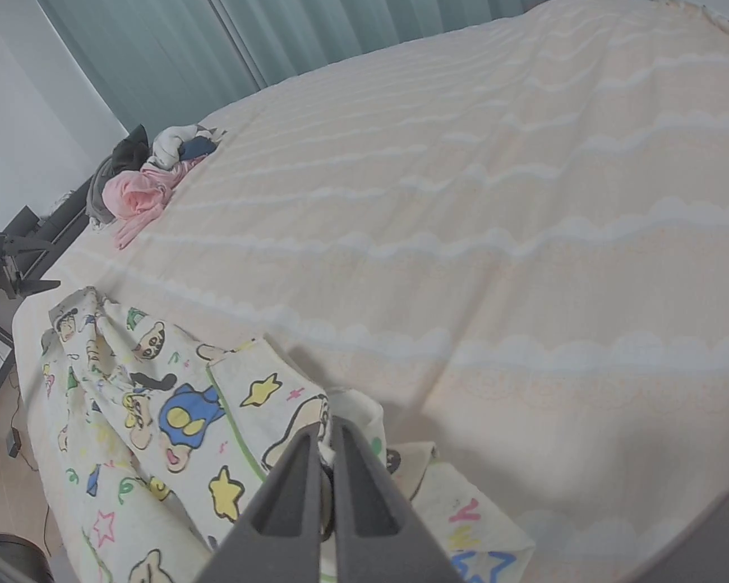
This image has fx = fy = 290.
Operator: Is the point at (x=139, y=232) less than 20 cm out from the lens?
Robot: no
Operator: In three-dimensional space, how far apart are the point at (x=202, y=470) and the point at (x=281, y=277)?
Robot: 16.1 cm
Operator: how far away is the point at (x=314, y=239) from the point at (x=139, y=232)
Robot: 45.6 cm
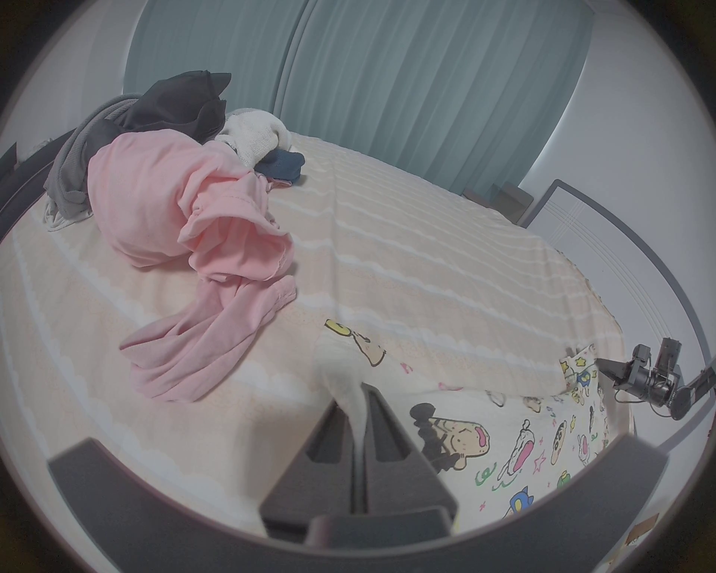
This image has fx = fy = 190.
Operator: Is the point at (x=286, y=318) less than 20 cm out from the lens?
Robot: yes
Operator: In three-dimensional space, how far apart are the point at (x=256, y=159) and the point at (x=276, y=346)?
Robot: 26.6 cm
Operator: how far away is the point at (x=286, y=318) from the point at (x=287, y=454)
Robot: 9.5 cm
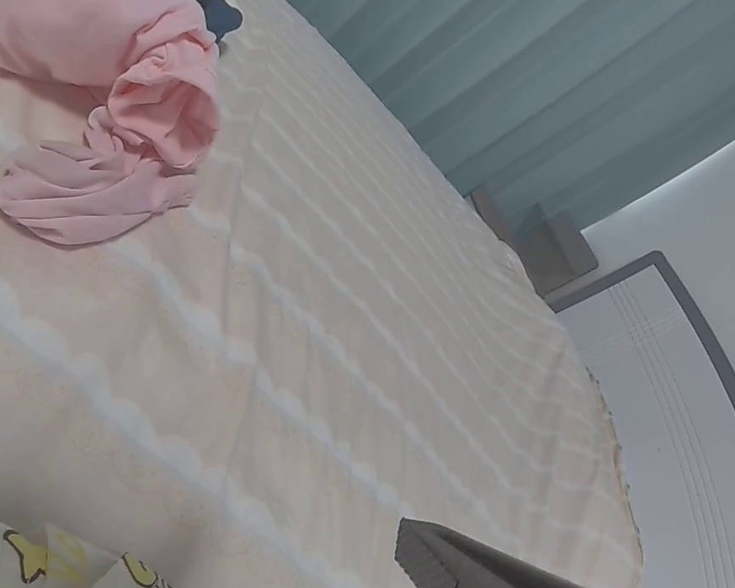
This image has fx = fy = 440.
Operator: Is the point at (x=231, y=583) less than 10 cm out from the lens?
Robot: no
Operator: In three-dimensional space, how far apart are the point at (x=570, y=467) and the point at (x=505, y=269)?
Robot: 52.1 cm
Operator: how far away is the point at (x=415, y=87) from the point at (x=205, y=250)
Robot: 133.1 cm
